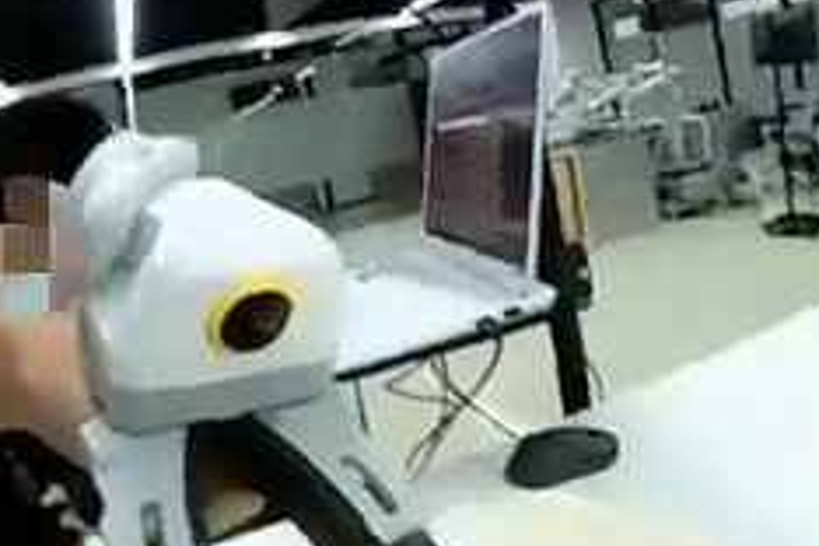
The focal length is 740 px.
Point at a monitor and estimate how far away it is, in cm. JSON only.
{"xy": [484, 78], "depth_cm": 71.2}
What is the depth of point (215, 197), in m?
0.214
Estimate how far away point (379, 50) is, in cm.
490.4
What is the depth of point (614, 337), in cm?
312.0
